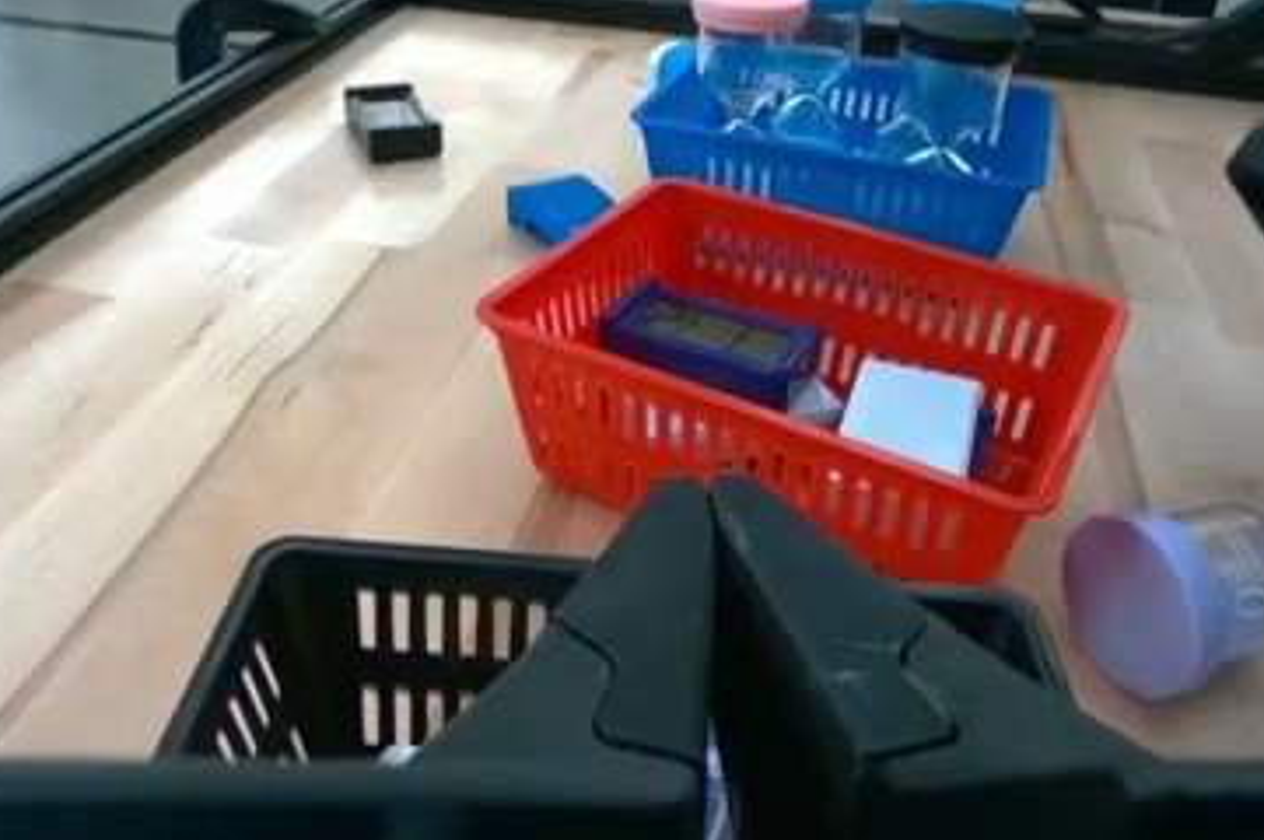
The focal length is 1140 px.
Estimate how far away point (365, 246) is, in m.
0.455
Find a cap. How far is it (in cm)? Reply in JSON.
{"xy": [751, 8], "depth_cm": 41.1}
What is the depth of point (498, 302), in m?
0.309
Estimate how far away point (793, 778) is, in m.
0.073
